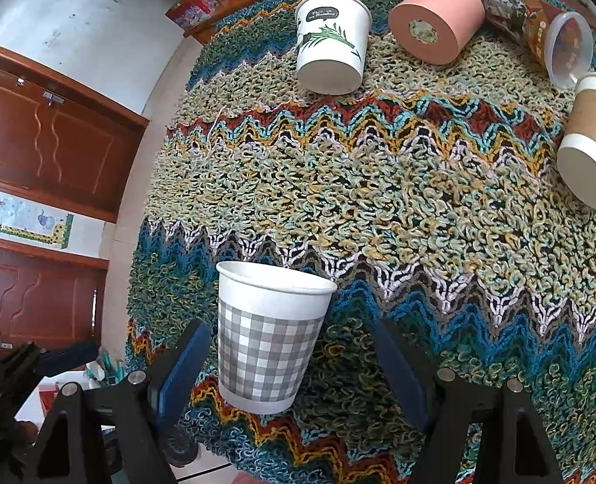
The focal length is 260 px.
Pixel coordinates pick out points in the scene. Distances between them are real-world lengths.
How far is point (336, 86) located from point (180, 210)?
0.665ft

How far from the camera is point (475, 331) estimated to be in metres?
0.130

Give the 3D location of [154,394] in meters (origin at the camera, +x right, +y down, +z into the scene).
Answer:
(-0.046, 0.048, 0.064)

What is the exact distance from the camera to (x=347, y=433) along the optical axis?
14.8 centimetres

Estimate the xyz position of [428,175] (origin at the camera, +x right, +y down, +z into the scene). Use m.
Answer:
(0.089, -0.046, 0.159)

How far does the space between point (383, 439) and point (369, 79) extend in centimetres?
29.1

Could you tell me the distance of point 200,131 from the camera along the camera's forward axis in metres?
0.274

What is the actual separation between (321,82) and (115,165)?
2118 millimetres

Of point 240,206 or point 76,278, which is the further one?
point 76,278

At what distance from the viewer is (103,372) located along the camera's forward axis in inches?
52.27

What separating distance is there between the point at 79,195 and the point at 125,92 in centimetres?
92.0

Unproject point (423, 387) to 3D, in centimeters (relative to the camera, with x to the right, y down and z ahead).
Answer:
(4.1, 4.7, 6.8)

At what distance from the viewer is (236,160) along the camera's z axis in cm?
24.5

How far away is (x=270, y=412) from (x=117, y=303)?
6.161 feet

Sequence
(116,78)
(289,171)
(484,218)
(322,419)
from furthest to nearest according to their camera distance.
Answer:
1. (116,78)
2. (289,171)
3. (322,419)
4. (484,218)

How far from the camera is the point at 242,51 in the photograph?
0.956ft

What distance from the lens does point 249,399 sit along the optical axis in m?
0.130

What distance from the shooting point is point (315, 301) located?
0.132 metres

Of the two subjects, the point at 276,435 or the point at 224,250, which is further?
the point at 224,250

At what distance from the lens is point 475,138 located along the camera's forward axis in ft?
0.483

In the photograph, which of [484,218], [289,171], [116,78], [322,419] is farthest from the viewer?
[116,78]

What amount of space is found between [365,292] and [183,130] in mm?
293

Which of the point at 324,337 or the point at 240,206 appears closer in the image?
the point at 324,337
